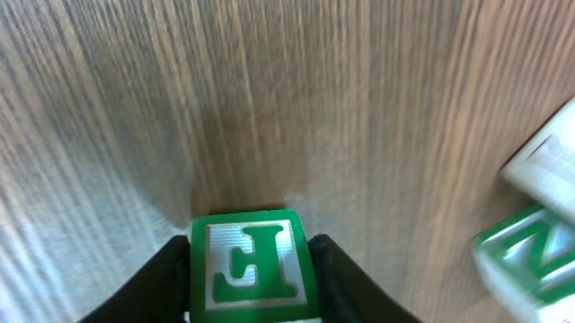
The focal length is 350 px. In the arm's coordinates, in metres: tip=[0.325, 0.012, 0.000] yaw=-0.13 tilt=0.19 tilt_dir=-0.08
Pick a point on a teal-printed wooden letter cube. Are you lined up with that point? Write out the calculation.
Teal-printed wooden letter cube: pixel (533, 253)
Spot straight below the gripper: (249, 254)
Offset right in the image: about 0.094 m
Offset up in the image: about -0.011 m
Image right, in the arm's axes = (cos(yaw), sin(yaw)) = (cos(-0.13), sin(-0.13)) = (0.992, -0.130)
Image up, in the arm's axes = (-sin(yaw), cos(yaw)) = (0.130, 0.992)
Move = offset right * image right + offset up * image up = 0.094 * (0.992, -0.130) + (-0.011) * (0.130, 0.992) = (0.092, -0.023) m
Goal = tip + move = (0.325, 0.012) + (0.092, -0.023) = (0.417, -0.011) m
Length of the move = sqrt(0.092^2 + (-0.023)^2) = 0.095 m
Lined up (within 0.02 m)? 0.095 >= 0.02, so no
